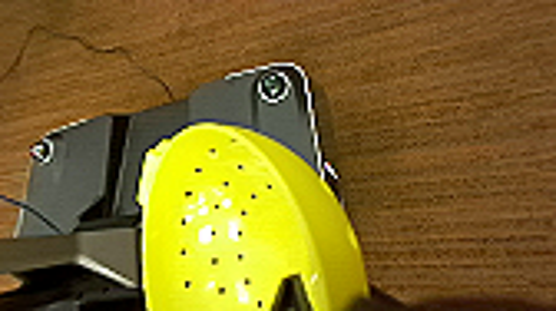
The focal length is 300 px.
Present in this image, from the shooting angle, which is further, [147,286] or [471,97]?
[471,97]

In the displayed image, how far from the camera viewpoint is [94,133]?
2.082ft

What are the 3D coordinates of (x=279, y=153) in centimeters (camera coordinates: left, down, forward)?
(-0.1, -0.1, 14.8)

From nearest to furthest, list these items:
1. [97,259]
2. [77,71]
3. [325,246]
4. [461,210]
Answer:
[325,246] < [97,259] < [461,210] < [77,71]

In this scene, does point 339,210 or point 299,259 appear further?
point 299,259

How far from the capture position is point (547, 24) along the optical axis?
632mm

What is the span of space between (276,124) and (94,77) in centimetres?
86.1

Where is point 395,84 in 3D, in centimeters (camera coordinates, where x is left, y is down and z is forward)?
(-28.4, -17.2, 72.0)

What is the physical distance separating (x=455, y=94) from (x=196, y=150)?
2.374 ft

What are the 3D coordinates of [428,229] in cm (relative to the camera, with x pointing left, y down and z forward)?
(-33.4, 16.5, 66.0)

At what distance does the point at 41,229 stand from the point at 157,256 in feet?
1.898

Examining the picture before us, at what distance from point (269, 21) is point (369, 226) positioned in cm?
62.4

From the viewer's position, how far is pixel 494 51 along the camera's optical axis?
0.699 meters

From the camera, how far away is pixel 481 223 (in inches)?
25.99

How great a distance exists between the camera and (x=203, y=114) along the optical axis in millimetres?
556

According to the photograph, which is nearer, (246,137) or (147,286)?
(246,137)

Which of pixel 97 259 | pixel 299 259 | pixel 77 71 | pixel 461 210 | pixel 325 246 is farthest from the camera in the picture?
pixel 77 71

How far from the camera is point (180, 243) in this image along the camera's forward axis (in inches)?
7.72

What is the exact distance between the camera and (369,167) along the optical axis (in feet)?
2.347

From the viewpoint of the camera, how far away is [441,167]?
2.299 feet

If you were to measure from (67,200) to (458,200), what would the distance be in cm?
83.9

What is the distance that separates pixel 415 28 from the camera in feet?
2.450

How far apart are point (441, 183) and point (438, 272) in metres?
0.199
